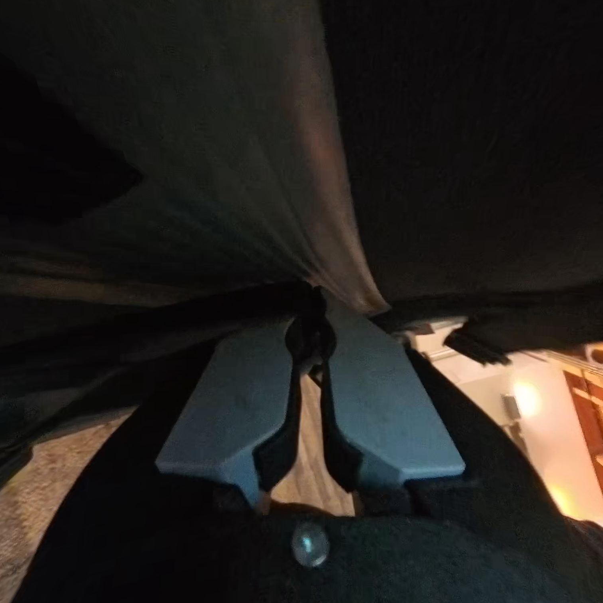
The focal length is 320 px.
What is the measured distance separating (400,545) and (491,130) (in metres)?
0.074

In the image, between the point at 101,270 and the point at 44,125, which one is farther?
the point at 101,270

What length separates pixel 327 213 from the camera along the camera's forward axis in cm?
8.3

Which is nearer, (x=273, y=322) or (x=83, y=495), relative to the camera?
(x=83, y=495)

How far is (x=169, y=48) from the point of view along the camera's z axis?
4.0 centimetres

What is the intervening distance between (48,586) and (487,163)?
0.109 m

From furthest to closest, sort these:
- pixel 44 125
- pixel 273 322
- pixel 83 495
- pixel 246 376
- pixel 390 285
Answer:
pixel 390 285
pixel 273 322
pixel 246 376
pixel 83 495
pixel 44 125

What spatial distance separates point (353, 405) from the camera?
0.076 meters

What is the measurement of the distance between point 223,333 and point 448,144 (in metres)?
0.078

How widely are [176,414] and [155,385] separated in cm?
5.5

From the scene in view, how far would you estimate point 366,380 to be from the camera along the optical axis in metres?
0.083

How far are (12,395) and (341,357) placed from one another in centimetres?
10.1

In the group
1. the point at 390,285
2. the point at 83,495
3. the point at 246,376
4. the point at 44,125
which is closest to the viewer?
the point at 44,125

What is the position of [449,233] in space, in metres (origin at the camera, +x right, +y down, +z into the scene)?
(0.047, -0.021, 0.102)

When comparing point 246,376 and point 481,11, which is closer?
point 481,11

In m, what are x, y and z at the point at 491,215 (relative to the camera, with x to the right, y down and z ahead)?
(0.053, -0.024, 0.090)

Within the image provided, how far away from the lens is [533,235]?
0.096 meters

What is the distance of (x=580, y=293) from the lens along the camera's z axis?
0.131 meters

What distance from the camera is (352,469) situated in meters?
0.068

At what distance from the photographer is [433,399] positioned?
0.077 meters

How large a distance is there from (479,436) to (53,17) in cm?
9.2

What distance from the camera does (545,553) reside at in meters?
0.048

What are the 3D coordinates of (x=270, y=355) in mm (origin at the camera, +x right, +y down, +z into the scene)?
(-9, 16, 93)
